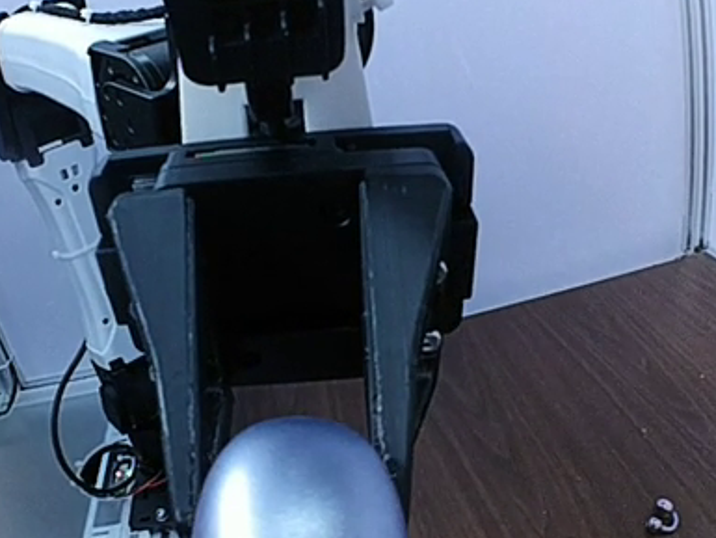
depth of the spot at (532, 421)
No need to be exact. The spot at (532, 421) sits about 60 cm away.
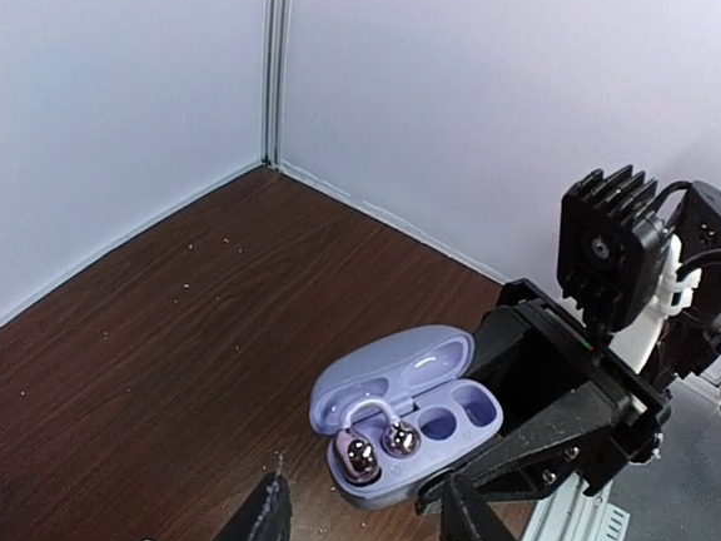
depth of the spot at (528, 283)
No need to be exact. The spot at (528, 283) sits about 20 cm away.
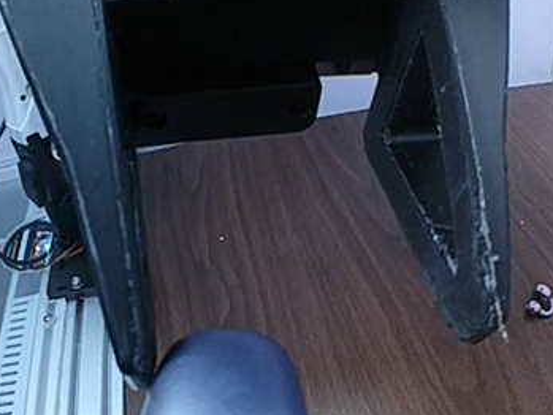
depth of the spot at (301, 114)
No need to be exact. The spot at (301, 114) sits about 15 cm away.
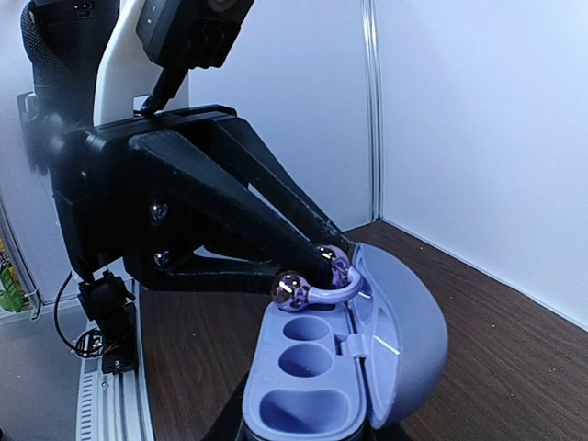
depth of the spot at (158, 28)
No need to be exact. The spot at (158, 28) sits about 8 cm away.
